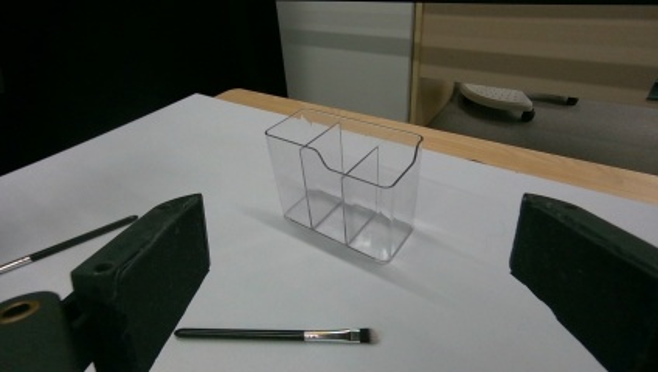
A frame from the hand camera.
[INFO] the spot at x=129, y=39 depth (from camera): 115.6 cm
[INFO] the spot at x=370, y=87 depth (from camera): 161.1 cm
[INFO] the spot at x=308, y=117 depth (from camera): 33.4 cm
